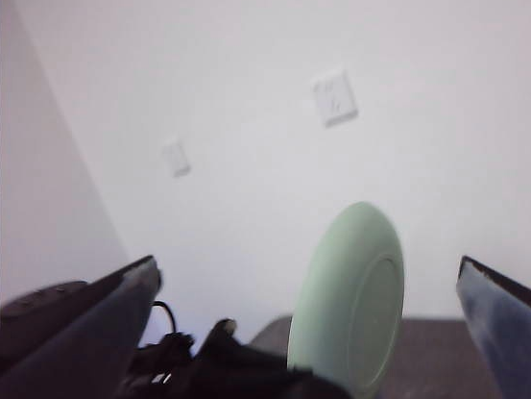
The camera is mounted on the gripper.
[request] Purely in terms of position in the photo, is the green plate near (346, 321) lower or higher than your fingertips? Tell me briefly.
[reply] The green plate near (346, 321) is lower in the photo.
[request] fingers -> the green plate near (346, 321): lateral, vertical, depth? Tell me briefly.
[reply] Roughly 2.6 cm to the right, 13.3 cm down and 13.9 cm forward.
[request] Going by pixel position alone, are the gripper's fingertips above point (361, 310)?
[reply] Yes.
